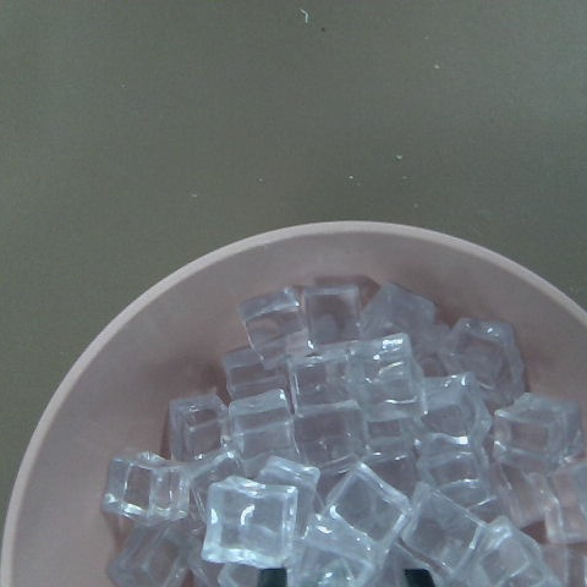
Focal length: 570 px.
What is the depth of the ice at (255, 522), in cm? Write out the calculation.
Physical size ≈ 2.7 cm
Opposite edges: (208, 517), (294, 527)
Apparent size = sqrt((294 - 208)^2 + (527 - 517)^2) = 87 px
Depth = focal length * physical size / apparent size = 570 * 2.7 / 87 = 17.7 cm
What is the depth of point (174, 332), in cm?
19.5
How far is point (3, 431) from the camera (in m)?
0.26
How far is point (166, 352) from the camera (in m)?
0.20
